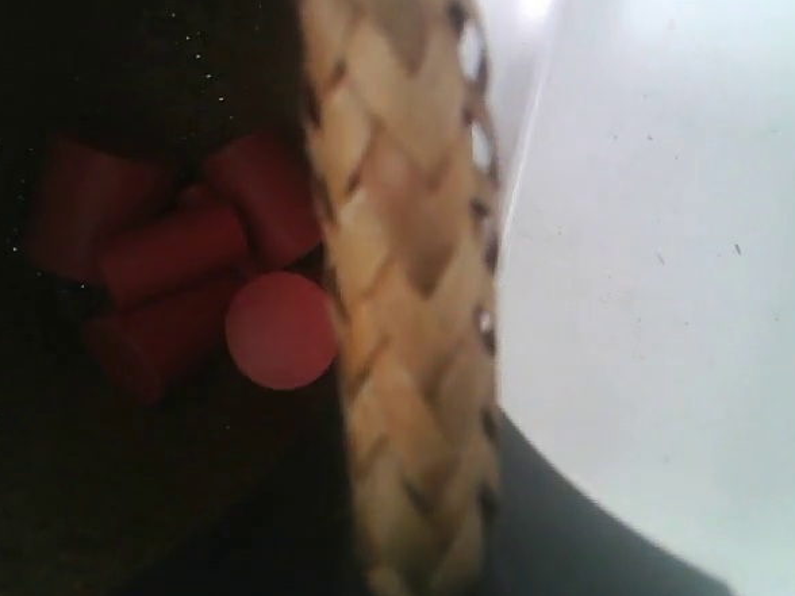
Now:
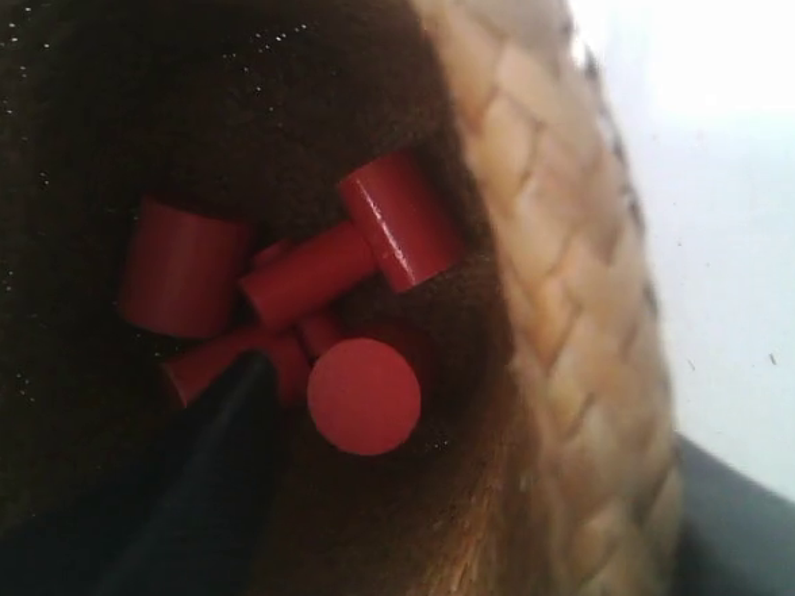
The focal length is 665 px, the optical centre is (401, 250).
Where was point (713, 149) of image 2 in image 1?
[691, 37]
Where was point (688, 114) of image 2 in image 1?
[667, 2]
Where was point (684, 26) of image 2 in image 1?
out of view
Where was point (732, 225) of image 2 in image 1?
[708, 113]
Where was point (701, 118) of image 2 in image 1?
[679, 6]
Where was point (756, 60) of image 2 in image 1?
out of view
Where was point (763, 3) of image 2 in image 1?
out of view
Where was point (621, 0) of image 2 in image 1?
out of view
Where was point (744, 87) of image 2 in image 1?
out of view
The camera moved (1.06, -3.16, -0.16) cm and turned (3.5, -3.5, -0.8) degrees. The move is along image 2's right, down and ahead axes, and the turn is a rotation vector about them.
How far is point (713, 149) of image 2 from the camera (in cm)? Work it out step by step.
Match in image 1: (691, 37)
Lens distortion: small
With the camera's turn undone = (691, 37) rotated by (-3.5, 3.5, 0.8) degrees = (738, 80)
Parallax in y = 80 - 149 = -69 px
Pixels from centre = 80 - 250 = -170 px
Depth = (focal length * move down - pixels from centre * move ahead) / parallax = (665 * (-3.16) - (-170) * (-0.16)) / (-69) = (-2101.4 - 27.2) / (-69) = -2128.6 / (-69) = 30.8 cm
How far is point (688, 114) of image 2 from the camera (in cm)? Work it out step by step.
Match in image 1: (667, 2)
Lens distortion: small
With the camera's turn undone = (667, 2) rotated by (-3.5, 3.5, 0.8) degrees = (712, 45)
Parallax in y = 45 - 114 = -69 px
Pixels from centre = 45 - 250 = -205 px
Depth = (focal length * move down - pixels from centre * move ahead) / parallax = (665 * (-3.16) - (-205) * (-0.16)) / (-69) = (-2101.4 - 32.8) / (-69) = -2134.2 / (-69) = 30.9 cm
